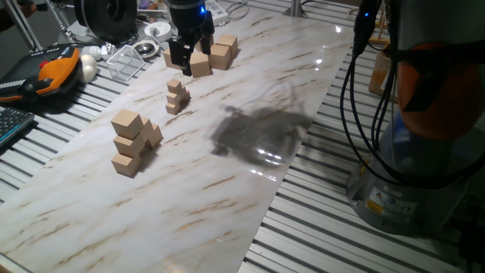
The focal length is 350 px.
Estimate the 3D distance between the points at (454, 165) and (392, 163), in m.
0.113
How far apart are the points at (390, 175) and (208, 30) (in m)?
0.521
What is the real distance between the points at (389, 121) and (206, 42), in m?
0.452
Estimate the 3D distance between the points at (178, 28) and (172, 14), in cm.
3.1
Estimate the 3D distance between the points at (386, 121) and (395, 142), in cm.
5.3
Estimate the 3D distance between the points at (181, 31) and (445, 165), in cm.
58.7
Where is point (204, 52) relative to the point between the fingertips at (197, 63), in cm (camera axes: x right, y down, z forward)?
1.4, -3.2, 2.5
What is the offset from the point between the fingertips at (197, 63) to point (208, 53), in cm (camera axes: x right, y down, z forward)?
2.6, -2.8, 1.9
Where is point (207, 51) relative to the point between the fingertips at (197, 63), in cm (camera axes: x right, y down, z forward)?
2.2, -3.3, 1.6
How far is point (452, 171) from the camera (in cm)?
66.7
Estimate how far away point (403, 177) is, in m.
0.666
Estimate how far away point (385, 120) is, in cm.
71.2
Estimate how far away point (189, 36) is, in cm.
75.5
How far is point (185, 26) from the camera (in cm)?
72.8
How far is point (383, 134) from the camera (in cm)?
70.2
